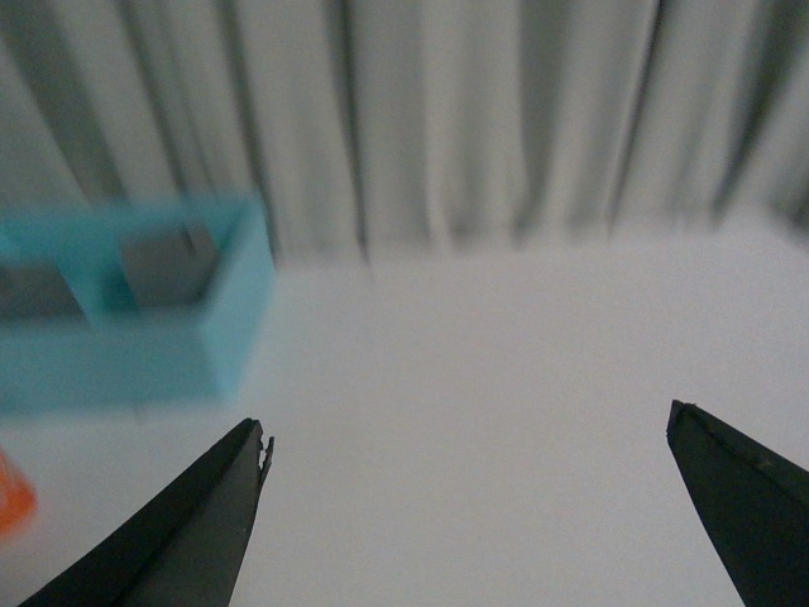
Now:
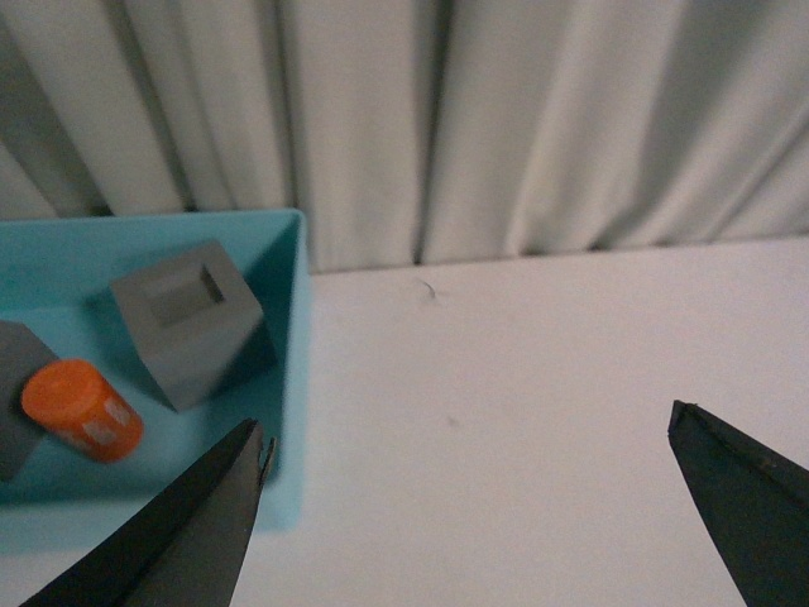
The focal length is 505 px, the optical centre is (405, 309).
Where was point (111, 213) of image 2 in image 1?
[123, 190]
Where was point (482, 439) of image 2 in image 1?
[388, 340]
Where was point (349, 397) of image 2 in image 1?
[288, 319]
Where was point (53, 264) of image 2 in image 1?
[78, 233]
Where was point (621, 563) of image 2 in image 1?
[489, 411]
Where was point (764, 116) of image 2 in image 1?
[596, 97]
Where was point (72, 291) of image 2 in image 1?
[90, 259]
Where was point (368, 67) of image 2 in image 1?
[292, 69]
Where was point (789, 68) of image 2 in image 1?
[596, 58]
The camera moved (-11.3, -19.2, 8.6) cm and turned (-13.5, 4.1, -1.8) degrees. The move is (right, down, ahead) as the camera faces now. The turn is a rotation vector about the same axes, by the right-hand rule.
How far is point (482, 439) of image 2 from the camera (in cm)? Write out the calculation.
Match in image 1: (388, 340)
Lens distortion: small
With the camera's turn undone = (388, 340) rotated by (13.5, -4.1, 1.8) degrees = (352, 219)
Shift in y = 219 - 439 = -220 px
Pixels from centre = 219 - 309 = -90 px
Depth = (focal length * move down - pixels from centre * move ahead) / shift = (505 * (-19.2) - (-90) * 8.6) / (-220) = (-9696 - (-774)) / (-220) = -8922 / (-220) = 40.6 cm
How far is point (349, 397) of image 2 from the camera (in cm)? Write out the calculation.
Match in image 1: (288, 319)
Lens distortion: small
With the camera's turn undone = (288, 319) rotated by (13.5, -4.1, 1.8) degrees = (247, 193)
Shift in y = 193 - 397 = -204 px
Pixels from centre = 193 - 309 = -116 px
Depth = (focal length * move down - pixels from centre * move ahead) / shift = (505 * (-19.2) - (-116) * 8.6) / (-204) = (-9696 - (-997.6)) / (-204) = -8698.4 / (-204) = 42.6 cm
